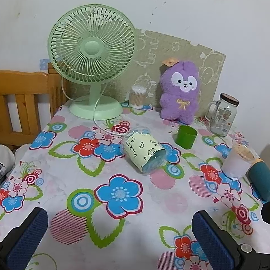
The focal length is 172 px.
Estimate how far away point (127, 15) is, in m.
0.42
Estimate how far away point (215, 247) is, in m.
0.07
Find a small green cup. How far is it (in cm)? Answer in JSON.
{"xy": [185, 137], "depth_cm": 41.1}
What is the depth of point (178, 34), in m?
0.45
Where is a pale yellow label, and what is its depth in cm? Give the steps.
Pixel: (145, 150)
Edge pixels: (130, 159), (152, 136)
Size in the image = √((152 − 130)² + (159 − 136)²) = 32 px
True size ≈ 6.0 cm
Depth = focal length × true size ÷ size in the image = 172 × 6.0 ÷ 32 = 32.2 cm
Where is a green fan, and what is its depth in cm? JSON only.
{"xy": [90, 49], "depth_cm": 32.3}
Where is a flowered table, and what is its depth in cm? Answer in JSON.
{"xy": [131, 244], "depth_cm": 22.6}
